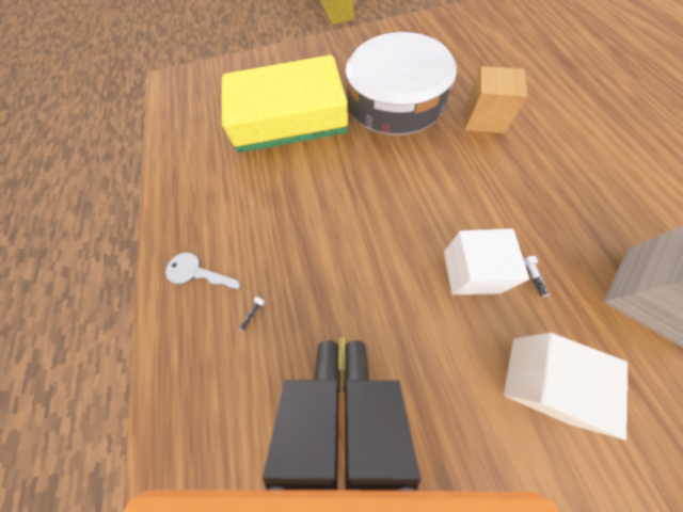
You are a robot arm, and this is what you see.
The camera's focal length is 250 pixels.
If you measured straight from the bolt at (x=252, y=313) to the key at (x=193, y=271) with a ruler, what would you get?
~5.3 cm.

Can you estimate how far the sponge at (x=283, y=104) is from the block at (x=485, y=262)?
~18.0 cm.

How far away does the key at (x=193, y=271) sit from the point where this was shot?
~17.1 cm.

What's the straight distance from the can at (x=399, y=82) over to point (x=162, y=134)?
~20.9 cm.

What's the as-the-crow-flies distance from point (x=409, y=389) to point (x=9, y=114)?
~235.2 cm.

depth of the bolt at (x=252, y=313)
~15.6 cm.

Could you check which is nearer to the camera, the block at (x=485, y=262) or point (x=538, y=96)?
The block at (x=485, y=262).

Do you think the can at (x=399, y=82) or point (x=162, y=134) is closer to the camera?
The can at (x=399, y=82).

